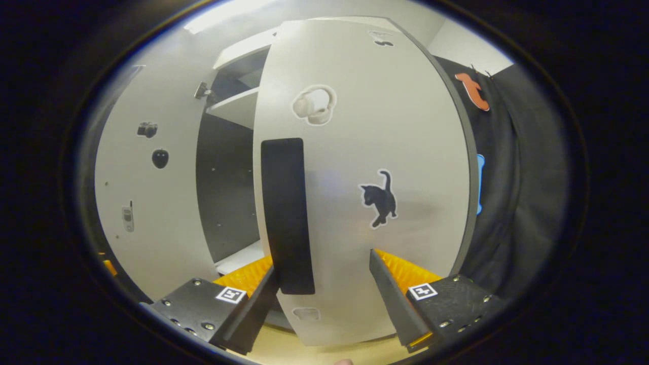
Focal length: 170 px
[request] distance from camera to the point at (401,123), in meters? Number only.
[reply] 0.145
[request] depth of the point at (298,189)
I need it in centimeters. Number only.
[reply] 11.1
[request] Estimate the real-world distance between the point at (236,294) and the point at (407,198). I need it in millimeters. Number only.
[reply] 167
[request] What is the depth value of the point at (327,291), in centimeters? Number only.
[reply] 14.9
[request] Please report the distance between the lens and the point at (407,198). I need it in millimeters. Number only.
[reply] 146
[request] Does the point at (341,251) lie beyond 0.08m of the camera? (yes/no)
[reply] Yes
